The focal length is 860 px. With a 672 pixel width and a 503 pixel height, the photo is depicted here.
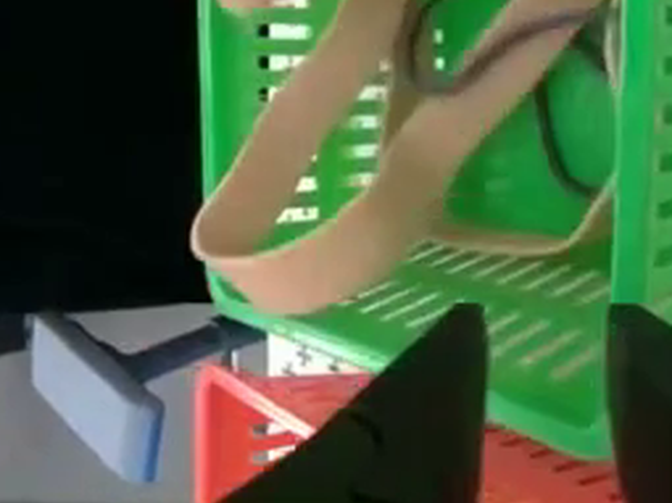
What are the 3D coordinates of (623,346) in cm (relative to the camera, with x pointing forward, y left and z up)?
(9.2, -3.2, -1.1)

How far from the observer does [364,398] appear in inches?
3.11

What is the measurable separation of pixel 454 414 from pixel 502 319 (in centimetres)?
8.8

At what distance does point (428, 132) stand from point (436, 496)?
113 millimetres

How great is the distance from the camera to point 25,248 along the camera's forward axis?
945 millimetres

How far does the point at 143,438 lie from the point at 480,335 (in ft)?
2.757

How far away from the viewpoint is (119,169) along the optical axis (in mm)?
877

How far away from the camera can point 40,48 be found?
794mm

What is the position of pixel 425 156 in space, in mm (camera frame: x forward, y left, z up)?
(169, -18, 19)

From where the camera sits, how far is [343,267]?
0.165 m

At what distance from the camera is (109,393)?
0.902 meters

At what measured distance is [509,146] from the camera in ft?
0.633

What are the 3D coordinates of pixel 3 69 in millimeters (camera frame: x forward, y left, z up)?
(790, 286, 161)

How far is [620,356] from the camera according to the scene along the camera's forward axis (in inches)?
3.61

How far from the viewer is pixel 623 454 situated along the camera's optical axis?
9.3cm
